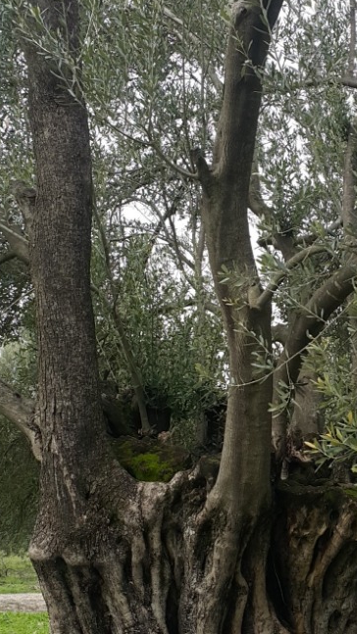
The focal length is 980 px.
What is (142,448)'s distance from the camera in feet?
24.7

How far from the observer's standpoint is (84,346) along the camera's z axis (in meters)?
7.08

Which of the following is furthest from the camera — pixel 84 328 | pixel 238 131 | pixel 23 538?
pixel 23 538

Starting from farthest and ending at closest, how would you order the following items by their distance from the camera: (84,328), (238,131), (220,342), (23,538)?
(23,538), (220,342), (84,328), (238,131)

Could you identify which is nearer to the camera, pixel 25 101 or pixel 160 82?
pixel 160 82

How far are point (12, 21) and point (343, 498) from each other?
439cm

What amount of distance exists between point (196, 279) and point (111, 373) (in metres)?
1.30

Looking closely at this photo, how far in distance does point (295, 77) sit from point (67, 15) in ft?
6.70

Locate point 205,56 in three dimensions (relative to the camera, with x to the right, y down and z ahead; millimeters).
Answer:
(191, -1797, 6769)

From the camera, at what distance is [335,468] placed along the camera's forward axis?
22.9ft

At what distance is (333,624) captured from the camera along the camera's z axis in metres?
6.94

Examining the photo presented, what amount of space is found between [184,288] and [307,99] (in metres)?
2.07

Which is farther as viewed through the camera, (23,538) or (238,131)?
(23,538)

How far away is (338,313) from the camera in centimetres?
733

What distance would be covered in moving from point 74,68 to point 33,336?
12.9 feet

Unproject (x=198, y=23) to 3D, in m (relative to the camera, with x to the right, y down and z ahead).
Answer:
(0.15, -2.04, 6.82)

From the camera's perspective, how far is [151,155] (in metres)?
7.47

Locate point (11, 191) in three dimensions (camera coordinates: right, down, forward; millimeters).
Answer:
(-1383, -1041, 8249)

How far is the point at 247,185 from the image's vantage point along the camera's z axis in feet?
20.2

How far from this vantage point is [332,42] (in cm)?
876

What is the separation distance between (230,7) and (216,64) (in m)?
0.49

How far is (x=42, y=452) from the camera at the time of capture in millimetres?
7048
